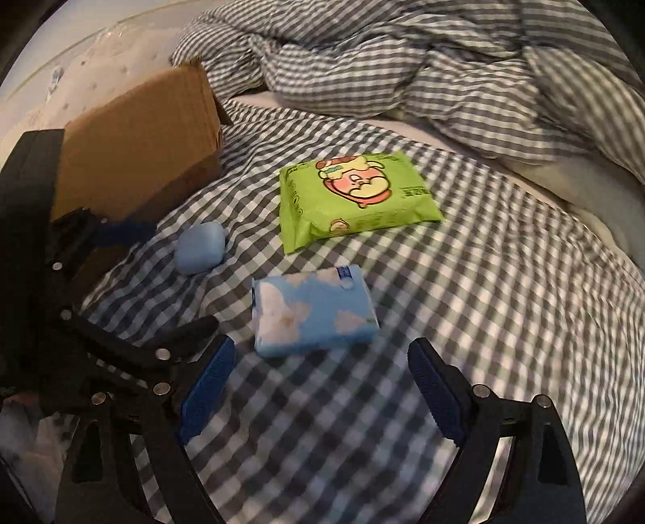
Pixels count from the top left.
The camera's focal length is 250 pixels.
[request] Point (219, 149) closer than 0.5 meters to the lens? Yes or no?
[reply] yes
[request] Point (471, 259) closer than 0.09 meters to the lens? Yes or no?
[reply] no
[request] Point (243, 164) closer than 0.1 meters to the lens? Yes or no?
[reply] no
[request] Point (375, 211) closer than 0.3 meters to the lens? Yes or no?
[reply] yes
